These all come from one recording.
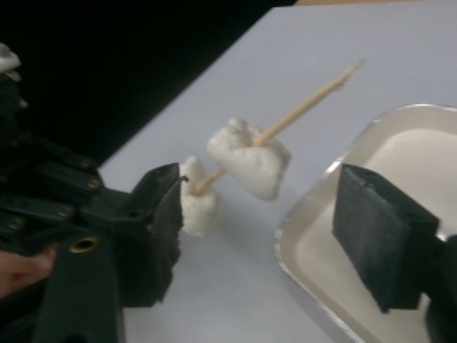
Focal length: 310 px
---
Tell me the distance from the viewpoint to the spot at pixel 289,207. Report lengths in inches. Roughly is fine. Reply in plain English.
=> Along the camera's viewing axis, the spot at pixel 289,207 is 10 inches out.
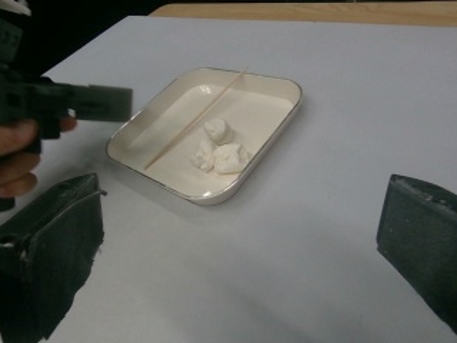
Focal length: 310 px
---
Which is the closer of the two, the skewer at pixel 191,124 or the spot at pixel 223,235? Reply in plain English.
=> In the depth comparison of the skewer at pixel 191,124 and the spot at pixel 223,235, the closer one is the spot at pixel 223,235.
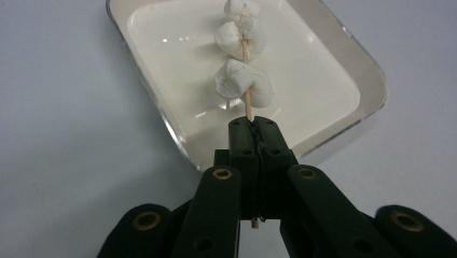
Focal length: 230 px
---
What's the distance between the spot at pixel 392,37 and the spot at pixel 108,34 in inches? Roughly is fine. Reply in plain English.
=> In the real scene, the spot at pixel 392,37 and the spot at pixel 108,34 are separated by 9 inches, point to point.
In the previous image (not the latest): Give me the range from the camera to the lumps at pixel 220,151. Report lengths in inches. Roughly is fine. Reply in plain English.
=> The lumps at pixel 220,151 sit 10 inches from the camera.
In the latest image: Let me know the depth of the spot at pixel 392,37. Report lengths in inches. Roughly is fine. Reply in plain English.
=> The spot at pixel 392,37 appears at a camera distance of 8 inches.
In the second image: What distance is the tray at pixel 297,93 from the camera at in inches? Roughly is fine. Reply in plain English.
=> From the lens, the tray at pixel 297,93 is about 11 inches away.
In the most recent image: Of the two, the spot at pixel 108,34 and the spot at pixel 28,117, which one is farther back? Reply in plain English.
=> Seen from the camera, of the spot at pixel 108,34 and the spot at pixel 28,117 the further one is the spot at pixel 108,34.
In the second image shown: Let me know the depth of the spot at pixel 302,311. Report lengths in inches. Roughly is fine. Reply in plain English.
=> The distance from the camera to the spot at pixel 302,311 is 7 inches.
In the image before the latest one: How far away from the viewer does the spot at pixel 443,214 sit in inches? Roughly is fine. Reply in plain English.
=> The camera is separated from the spot at pixel 443,214 by 3 inches.
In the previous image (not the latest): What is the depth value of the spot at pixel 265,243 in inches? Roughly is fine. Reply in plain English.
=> The camera depth at the spot at pixel 265,243 is 8 inches.
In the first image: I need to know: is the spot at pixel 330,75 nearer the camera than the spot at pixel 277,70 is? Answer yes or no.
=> yes
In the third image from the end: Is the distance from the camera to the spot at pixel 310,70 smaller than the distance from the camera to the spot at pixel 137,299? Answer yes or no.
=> no
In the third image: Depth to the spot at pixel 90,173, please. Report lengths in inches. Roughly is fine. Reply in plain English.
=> Looking through the camera, the spot at pixel 90,173 is about 4 inches away.
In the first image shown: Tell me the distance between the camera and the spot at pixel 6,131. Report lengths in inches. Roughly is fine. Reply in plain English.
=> The range from the camera to the spot at pixel 6,131 is 7 inches.
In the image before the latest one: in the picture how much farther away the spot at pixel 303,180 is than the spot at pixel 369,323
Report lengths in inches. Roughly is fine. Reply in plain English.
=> The extra depth of the spot at pixel 303,180 over the spot at pixel 369,323 is 3 inches.
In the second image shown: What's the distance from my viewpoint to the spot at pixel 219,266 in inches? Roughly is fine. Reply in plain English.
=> The spot at pixel 219,266 is at a depth of 8 inches.
